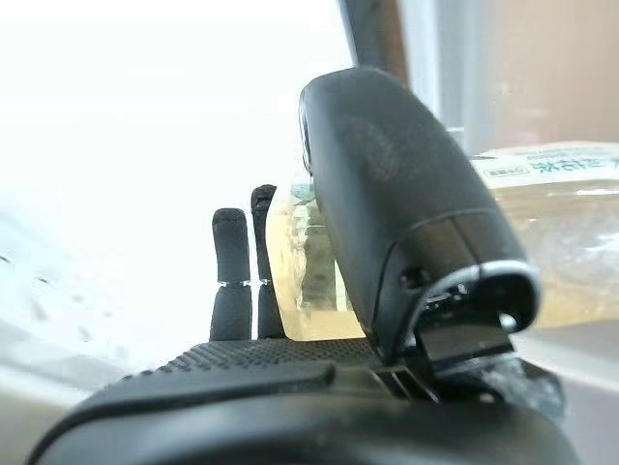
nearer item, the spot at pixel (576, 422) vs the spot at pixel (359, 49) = spot at pixel (359, 49)
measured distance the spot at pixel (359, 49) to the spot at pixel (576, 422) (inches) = 24.5
